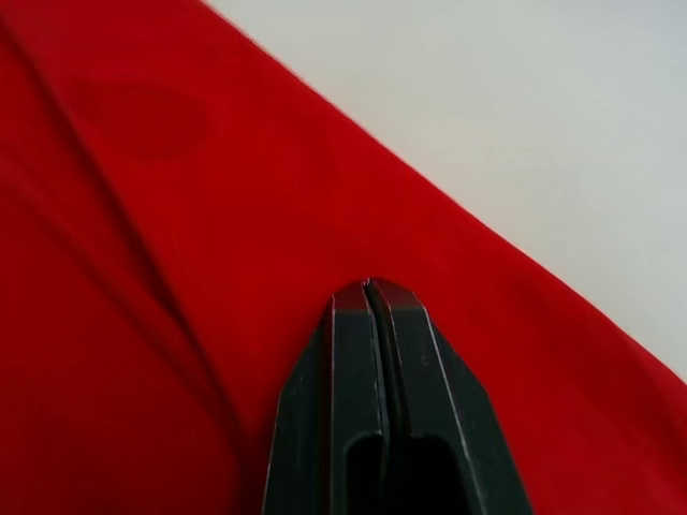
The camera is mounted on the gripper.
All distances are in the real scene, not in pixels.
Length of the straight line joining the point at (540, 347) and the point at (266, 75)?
0.110 m.
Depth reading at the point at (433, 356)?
0.064 m.
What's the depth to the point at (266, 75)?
0.131 m.
